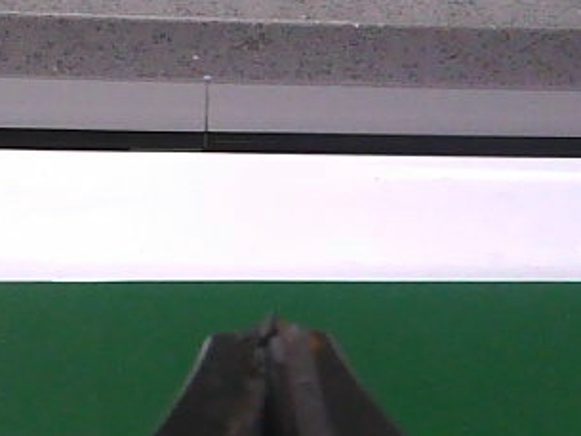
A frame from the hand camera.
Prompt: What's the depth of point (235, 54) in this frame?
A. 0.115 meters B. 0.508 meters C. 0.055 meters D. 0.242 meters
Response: B. 0.508 meters

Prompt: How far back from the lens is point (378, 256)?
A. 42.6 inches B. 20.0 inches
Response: B. 20.0 inches

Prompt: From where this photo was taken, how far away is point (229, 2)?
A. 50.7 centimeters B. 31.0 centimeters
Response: A. 50.7 centimeters

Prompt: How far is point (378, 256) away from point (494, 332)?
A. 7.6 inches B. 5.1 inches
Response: B. 5.1 inches

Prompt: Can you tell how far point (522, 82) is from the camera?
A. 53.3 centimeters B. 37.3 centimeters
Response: A. 53.3 centimeters

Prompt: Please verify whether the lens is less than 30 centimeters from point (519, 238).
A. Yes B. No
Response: B. No

